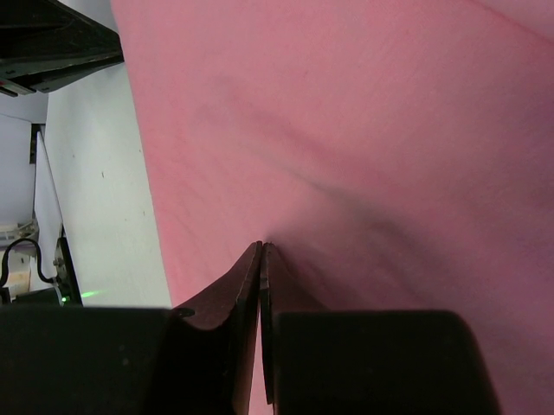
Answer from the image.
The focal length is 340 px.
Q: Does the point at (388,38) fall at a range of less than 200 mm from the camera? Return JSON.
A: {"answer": true}
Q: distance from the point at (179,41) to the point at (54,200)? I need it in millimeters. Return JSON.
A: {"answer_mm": 461}
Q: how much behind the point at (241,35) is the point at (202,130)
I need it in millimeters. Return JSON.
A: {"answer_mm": 31}
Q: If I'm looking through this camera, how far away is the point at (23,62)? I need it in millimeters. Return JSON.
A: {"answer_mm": 217}
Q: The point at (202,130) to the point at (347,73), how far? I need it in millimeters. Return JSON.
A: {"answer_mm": 92}
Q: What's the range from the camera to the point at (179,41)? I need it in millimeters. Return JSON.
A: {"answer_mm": 184}
